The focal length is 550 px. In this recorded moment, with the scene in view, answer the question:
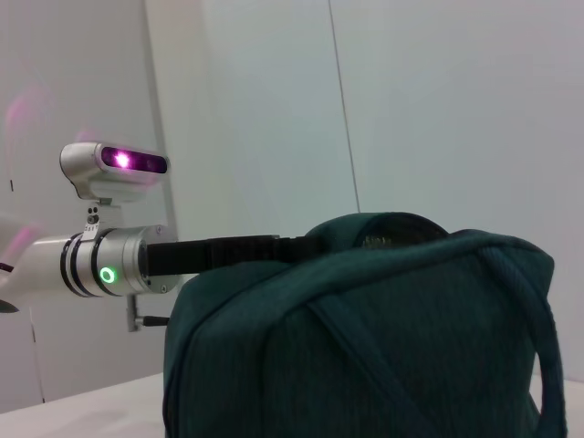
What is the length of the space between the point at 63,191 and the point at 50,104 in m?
0.219

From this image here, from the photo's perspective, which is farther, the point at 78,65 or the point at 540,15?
the point at 78,65

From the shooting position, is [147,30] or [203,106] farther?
[147,30]

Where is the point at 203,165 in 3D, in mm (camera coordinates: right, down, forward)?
(-221, -131, 1299)

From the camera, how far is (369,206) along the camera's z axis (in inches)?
32.44

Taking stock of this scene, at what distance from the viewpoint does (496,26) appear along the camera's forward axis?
0.607 m

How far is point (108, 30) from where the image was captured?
1458 mm

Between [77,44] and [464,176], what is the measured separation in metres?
1.147

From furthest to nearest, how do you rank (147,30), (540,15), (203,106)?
(147,30) → (203,106) → (540,15)

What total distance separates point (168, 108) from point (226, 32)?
1.312 ft

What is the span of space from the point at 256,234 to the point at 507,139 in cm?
63.2

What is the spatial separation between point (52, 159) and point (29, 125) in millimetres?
96

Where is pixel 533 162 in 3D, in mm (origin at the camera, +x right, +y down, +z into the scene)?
(251, -62, 595)

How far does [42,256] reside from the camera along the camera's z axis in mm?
482

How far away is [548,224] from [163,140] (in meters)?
1.140

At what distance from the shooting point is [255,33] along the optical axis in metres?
1.009

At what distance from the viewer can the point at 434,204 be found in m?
0.716

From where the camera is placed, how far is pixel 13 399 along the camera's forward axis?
139.3 centimetres

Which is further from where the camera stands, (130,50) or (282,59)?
(130,50)

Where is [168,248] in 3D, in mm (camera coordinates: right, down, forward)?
(-99, 21, 422)

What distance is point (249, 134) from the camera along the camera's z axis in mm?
1089

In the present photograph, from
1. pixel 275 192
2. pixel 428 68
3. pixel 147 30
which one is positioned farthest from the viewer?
pixel 147 30

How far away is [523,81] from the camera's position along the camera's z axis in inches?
23.26
